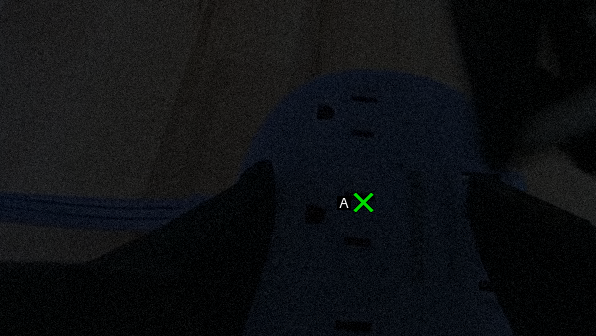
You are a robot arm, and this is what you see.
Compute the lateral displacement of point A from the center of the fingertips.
Left: 0.3 cm

